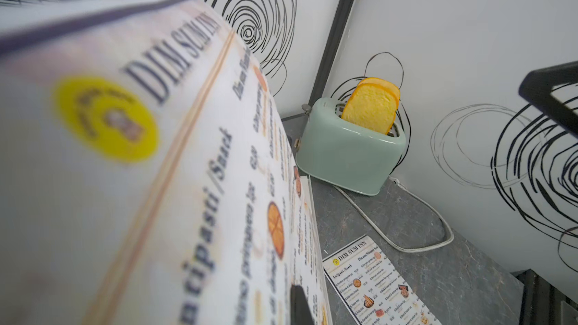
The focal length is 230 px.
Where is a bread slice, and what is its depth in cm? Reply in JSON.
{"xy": [371, 104], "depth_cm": 48.9}
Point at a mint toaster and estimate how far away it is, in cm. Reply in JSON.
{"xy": [349, 154], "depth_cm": 51.9}
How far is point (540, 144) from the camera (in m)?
0.479
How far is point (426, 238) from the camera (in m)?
0.541
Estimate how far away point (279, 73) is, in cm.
69.2
